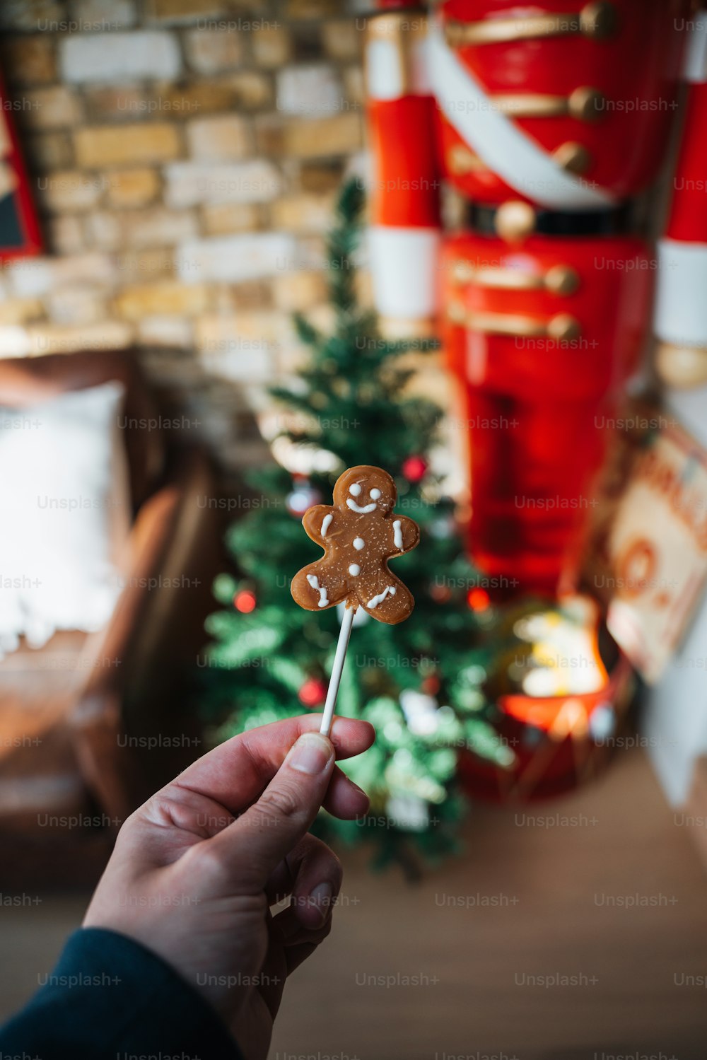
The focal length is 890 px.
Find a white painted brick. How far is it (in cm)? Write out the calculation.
Pixel: (120, 56)
Edges: (61, 59), (180, 55)
Apparent span = √((180 - 61)² + (59 - 55)²) = 119 px
Physical span ≈ 22.0 cm
Distance from the camera = focal length · physical span / apparent span = 890 · 22.0 / 119 = 164.5 cm
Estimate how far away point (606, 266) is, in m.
1.367
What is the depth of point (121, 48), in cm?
163.0
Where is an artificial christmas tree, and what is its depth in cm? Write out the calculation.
Pixel: (382, 658)
Edges: (345, 187), (387, 860)
Apparent span = √((387 - 345)² + (860 - 187)²) = 674 px
Physical span ≈ 110.1 cm
Distance from the camera = focal length · physical span / apparent span = 890 · 110.1 / 674 = 145.4 cm
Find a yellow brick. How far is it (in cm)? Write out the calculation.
Pixel: (126, 144)
Edges: (76, 148), (178, 141)
Apparent span = √((178 - 76)² + (148 - 141)²) = 102 px
Physical span ≈ 19.8 cm
Distance from the camera = focal length · physical span / apparent span = 890 · 19.8 / 102 = 172.8 cm
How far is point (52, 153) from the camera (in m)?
1.716
